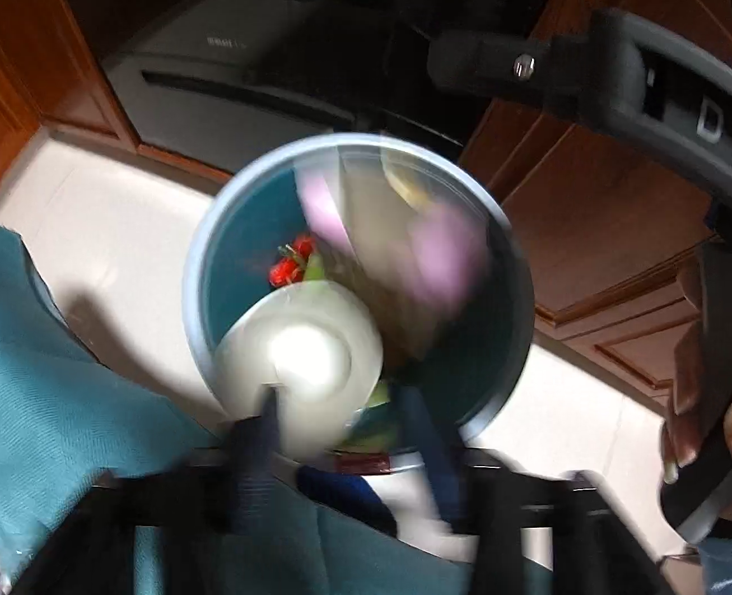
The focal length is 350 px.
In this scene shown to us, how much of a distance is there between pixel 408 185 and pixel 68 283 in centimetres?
76.1

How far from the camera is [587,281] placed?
1.382 feet

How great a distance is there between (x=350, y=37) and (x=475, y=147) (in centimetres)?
16.1

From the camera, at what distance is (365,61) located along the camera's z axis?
272mm

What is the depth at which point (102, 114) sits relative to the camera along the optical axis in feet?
1.544

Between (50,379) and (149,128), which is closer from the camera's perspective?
(50,379)

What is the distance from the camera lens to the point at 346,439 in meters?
0.202

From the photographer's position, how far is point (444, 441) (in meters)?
0.093

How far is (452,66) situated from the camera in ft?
0.273

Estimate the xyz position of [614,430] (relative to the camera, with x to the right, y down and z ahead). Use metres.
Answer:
(0.634, 0.323, 0.654)

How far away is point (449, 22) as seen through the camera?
0.203 m

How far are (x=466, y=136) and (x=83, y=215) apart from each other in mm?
840

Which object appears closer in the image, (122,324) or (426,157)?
(426,157)

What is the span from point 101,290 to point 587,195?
0.844 metres

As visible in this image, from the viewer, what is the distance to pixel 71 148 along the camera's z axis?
0.656 meters

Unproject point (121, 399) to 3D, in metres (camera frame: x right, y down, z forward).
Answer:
(-0.149, 0.062, 0.166)

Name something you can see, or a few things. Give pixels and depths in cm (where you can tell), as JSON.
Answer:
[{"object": "teal cloth", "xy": [15, 371]}, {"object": "round blue trash bin", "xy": [209, 236], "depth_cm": 20.1}, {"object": "white paper cup", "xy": [301, 359]}]

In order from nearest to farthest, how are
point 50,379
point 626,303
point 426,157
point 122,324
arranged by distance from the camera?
point 50,379
point 426,157
point 626,303
point 122,324
